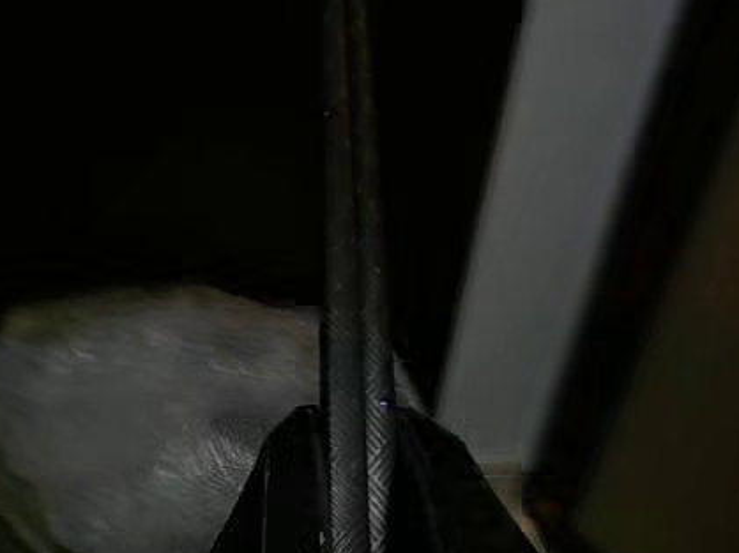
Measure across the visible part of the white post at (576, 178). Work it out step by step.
Physical size ≈ 17.0 cm
Edges: (493, 152), (623, 194)
Size in the image = √((623 - 493)² + (194 - 152)²) = 137 px
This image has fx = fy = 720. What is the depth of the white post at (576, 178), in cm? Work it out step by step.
Depth = focal length × physical size / size in the image = 720 × 17.0 / 137 = 89.3 cm
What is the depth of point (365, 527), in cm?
8.3
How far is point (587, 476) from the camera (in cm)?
102.0
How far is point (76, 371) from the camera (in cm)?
70.5
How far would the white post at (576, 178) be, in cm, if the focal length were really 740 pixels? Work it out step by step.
Depth = focal length × physical size / size in the image = 740 × 17.0 / 137 = 91.8 cm
